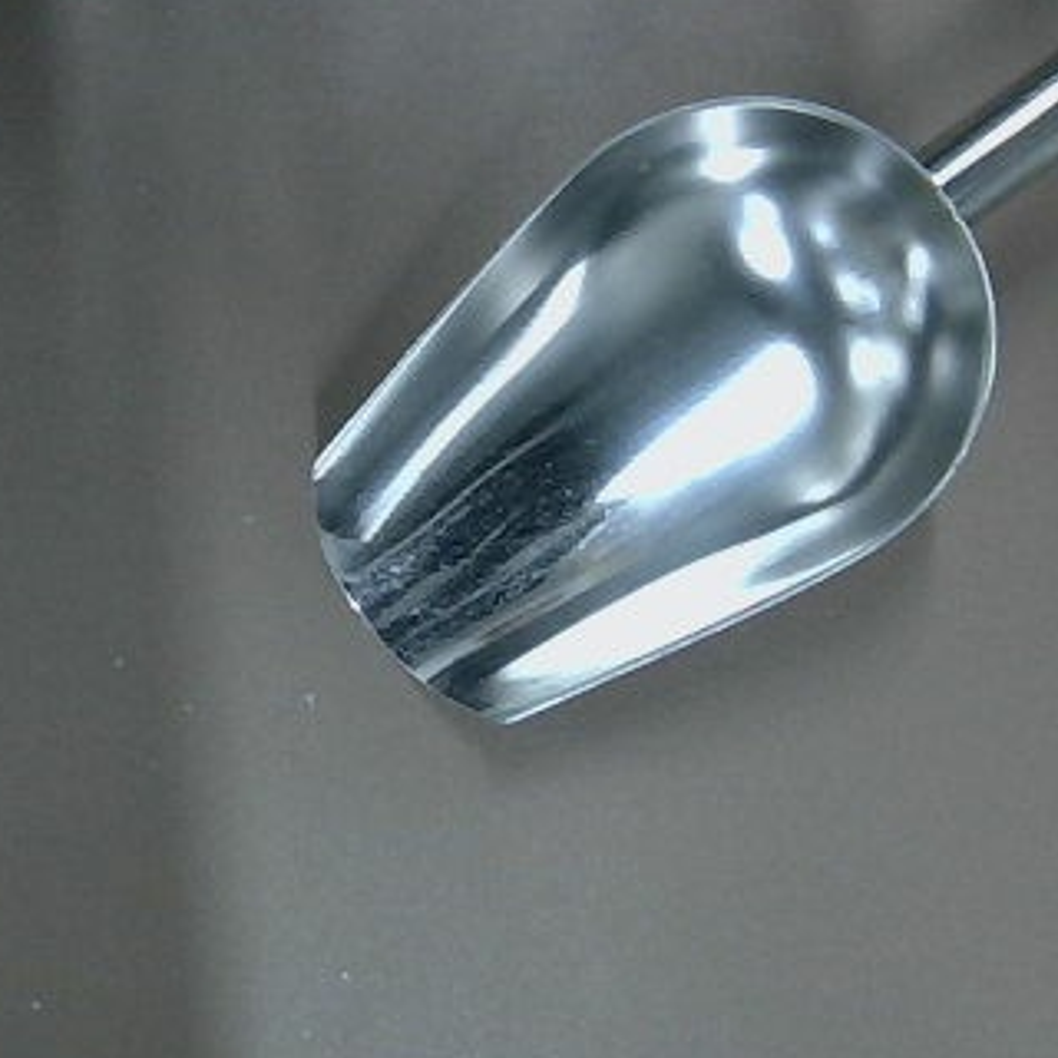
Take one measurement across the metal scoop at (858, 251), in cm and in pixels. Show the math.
Physical size: about 7.9 cm
Opposite edges: (711, 104), (989, 382)
Apparent size = sqrt((989 - 711)^2 + (382 - 104)^2) = 393 px
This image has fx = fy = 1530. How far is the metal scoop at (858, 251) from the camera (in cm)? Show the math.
Distance = focal length * physical size / apparent size = 1530 * 7.9 / 393 = 30.8 cm
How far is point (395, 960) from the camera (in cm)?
34.8
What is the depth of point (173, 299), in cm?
34.5
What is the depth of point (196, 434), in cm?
34.6
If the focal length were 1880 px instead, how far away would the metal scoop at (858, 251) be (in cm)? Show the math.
Distance = focal length * physical size / apparent size = 1880 * 7.9 / 393 = 37.8 cm
